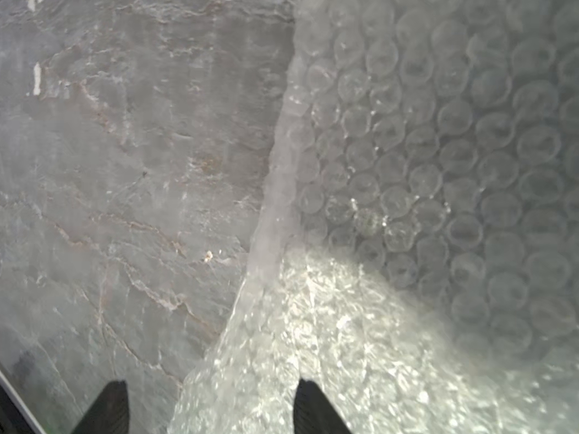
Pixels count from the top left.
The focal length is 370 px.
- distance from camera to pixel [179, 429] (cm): 18.7
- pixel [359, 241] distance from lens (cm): 13.7
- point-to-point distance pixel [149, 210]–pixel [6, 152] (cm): 13.8
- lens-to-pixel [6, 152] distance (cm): 21.8
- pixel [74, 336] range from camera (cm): 21.5
